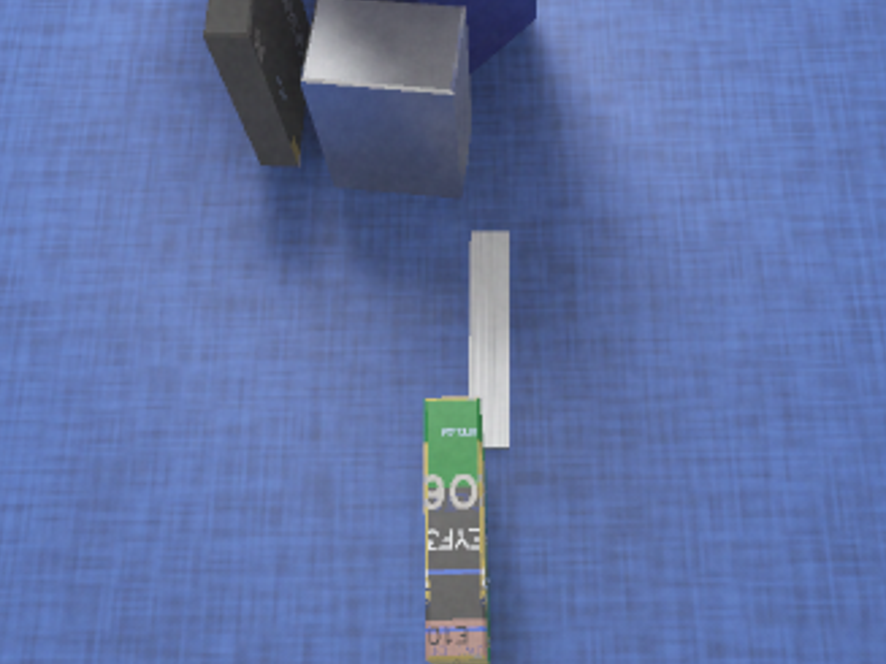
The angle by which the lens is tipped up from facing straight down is 19°.
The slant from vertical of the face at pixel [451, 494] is 90°.
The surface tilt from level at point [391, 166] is 90°.
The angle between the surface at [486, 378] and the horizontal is 0°.
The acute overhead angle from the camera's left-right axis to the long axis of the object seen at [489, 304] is 89°.
